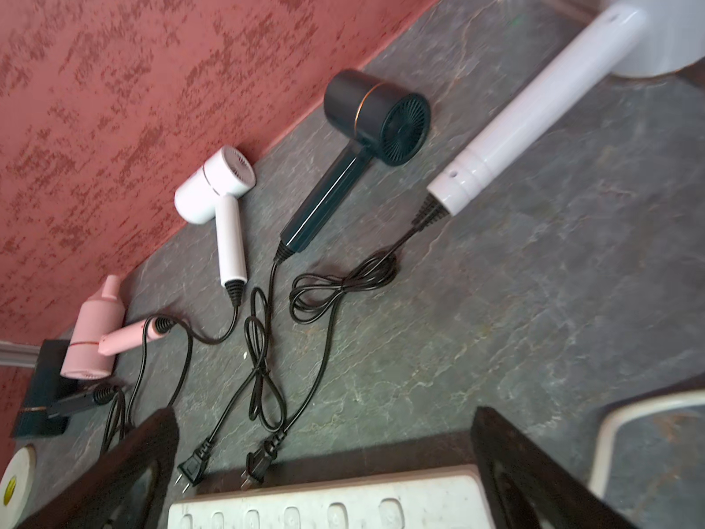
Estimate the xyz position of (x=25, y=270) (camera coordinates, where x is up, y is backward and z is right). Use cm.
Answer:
(-1.2, -50.2, -62.2)

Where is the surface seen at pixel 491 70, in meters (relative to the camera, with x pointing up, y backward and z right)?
(0.185, -0.316, 0.140)

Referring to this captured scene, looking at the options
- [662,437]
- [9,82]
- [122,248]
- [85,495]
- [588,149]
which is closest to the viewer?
[85,495]

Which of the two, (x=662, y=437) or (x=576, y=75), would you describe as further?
(x=576, y=75)

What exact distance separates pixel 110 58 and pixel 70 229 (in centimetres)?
30.7

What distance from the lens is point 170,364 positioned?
405 millimetres

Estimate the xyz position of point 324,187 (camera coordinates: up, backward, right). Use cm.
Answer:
(7.9, -32.3, -3.2)

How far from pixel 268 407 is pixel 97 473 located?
26.3 cm

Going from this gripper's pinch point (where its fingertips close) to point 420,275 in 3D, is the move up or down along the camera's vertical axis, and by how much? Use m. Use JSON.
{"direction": "up", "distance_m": 0.040}

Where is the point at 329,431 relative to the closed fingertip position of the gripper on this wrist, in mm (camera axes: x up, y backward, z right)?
(-91, -174, -13)

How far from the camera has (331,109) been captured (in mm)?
340

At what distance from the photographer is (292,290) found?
1.103 feet

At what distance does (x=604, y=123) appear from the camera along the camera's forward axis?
0.823ft

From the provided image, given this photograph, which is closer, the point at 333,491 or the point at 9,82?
the point at 333,491

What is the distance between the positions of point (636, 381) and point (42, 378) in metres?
0.774

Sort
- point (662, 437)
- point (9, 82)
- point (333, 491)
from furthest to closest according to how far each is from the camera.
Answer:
point (9, 82) → point (333, 491) → point (662, 437)

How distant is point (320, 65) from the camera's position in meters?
0.419

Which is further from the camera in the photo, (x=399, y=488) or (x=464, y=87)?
(x=464, y=87)

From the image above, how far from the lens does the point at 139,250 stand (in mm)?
560

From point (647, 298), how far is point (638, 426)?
0.073 m

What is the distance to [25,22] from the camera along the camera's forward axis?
0.899ft

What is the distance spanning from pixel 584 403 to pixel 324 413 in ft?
0.634

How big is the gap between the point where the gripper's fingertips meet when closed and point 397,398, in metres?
0.173

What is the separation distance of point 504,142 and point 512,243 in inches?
2.89

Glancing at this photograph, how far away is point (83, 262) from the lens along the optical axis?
0.534 metres

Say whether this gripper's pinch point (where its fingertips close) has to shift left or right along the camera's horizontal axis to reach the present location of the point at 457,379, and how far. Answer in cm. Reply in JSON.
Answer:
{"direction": "right", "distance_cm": 8.8}

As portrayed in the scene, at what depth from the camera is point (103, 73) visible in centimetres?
33.1
